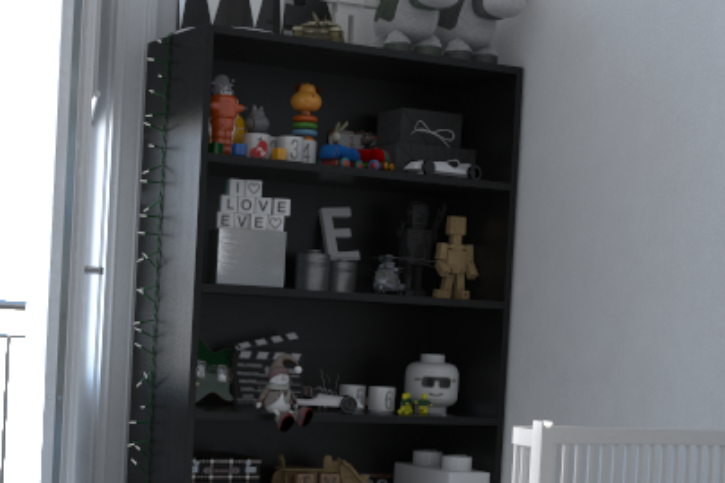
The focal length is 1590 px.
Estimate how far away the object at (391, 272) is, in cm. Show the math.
Edge pixels: (328, 269), (474, 269)
Real size ~ 37.7 cm
Size in the image = 474 - 328 = 146 px
Depth = focal length * real size / size in the image = 1590 * 37.7 / 146 = 410.6 cm
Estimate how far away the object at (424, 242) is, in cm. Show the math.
Edge pixels: (426, 203), (406, 294)
Real size ~ 24.7 cm
Size in the image = sqrt((426 - 406)**2 + (294 - 203)**2) = 93 px
Depth = focal length * real size / size in the image = 1590 * 24.7 / 93 = 422.3 cm
